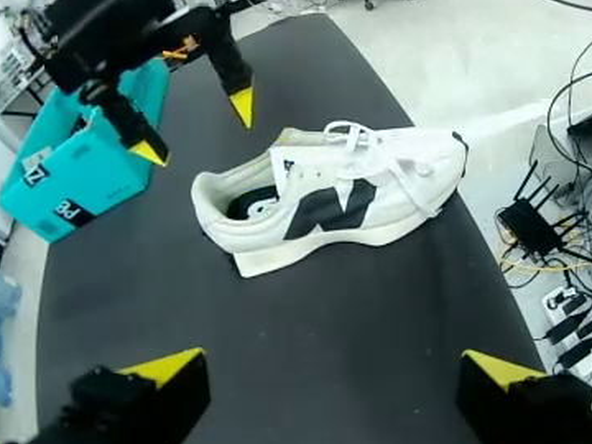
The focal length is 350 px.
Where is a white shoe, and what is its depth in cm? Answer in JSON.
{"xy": [337, 186], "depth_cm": 32.0}
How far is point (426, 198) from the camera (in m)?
0.339
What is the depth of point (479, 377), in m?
0.095
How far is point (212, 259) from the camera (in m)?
0.411
